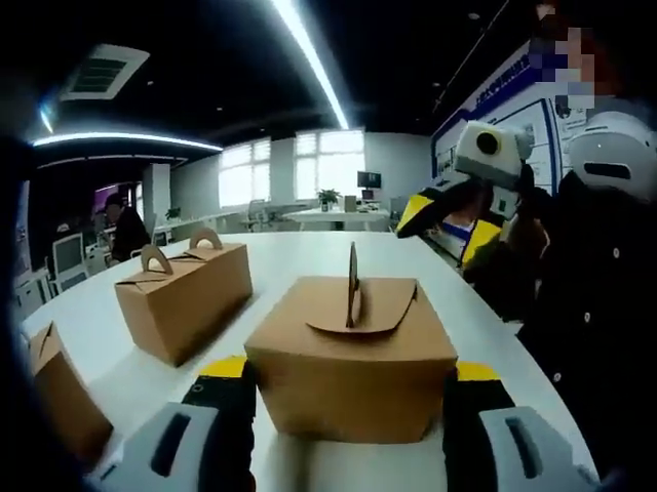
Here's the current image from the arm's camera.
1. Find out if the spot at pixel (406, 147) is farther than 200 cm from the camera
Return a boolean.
true
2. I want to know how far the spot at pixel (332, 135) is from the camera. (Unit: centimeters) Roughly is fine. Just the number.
424
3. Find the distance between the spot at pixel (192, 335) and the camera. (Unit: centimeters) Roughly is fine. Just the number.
18
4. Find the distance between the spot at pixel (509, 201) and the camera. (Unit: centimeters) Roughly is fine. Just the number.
16
